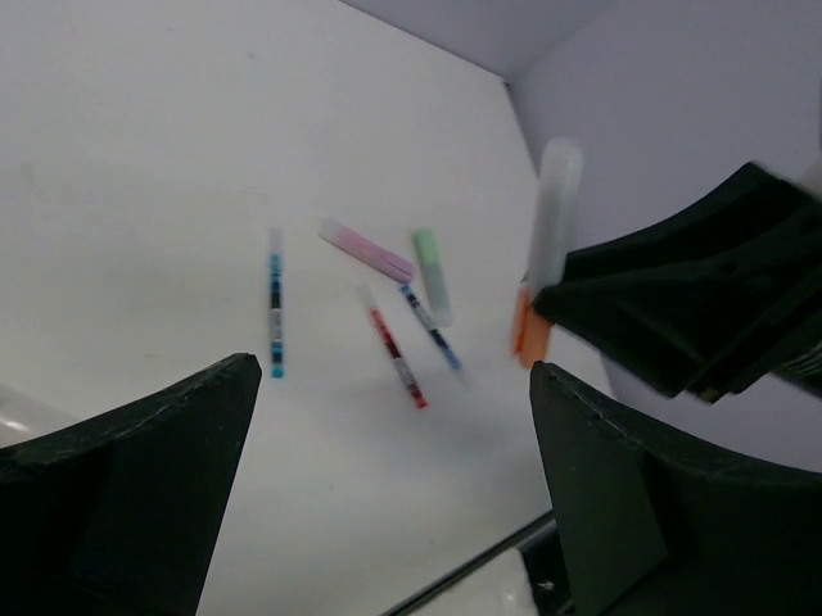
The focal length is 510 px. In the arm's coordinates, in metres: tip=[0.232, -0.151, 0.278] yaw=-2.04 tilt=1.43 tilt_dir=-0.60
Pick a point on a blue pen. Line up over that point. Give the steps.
Blue pen: pixel (275, 236)
Going straight down, the gripper lands at: (128, 482)
Gap right in the image ≈ 0.067 m
Gap up in the image ≈ 0.227 m
Image right, in the arm's axes = (cos(yaw), sin(yaw)) = (cos(-2.04), sin(-2.04)) = (-0.452, -0.892)
Image up, in the arm's axes = (-sin(yaw), cos(yaw)) = (0.892, -0.452)
Move = gap right × image right + gap up × image up = 0.067 × (-0.452, -0.892) + 0.227 × (0.892, -0.452) = (0.172, -0.162) m
Target = tip + move = (0.232, -0.151) + (0.172, -0.162) = (0.404, -0.313) m
Distance to move = √(0.172² + (-0.162)²) = 0.236 m
Lined up before moving (within 0.02 m)? 0.236 ≥ 0.02, so no
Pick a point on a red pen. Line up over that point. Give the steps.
Red pen: pixel (403, 371)
Going straight down, the gripper lands at: (128, 482)
Gap right in the image ≈ 0.225 m
Gap up in the image ≈ 0.136 m
Image right, in the arm's axes = (cos(yaw), sin(yaw)) = (cos(-2.04), sin(-2.04)) = (-0.452, -0.892)
Image up, in the arm's axes = (-sin(yaw), cos(yaw)) = (0.892, -0.452)
Move = gap right × image right + gap up × image up = 0.225 × (-0.452, -0.892) + 0.136 × (0.892, -0.452) = (0.020, -0.262) m
Target = tip + move = (0.232, -0.151) + (0.020, -0.262) = (0.252, -0.413) m
Distance to move = √(0.020² + (-0.262)²) = 0.263 m
Lined up before moving (within 0.02 m)? 0.263 ≥ 0.02, so no
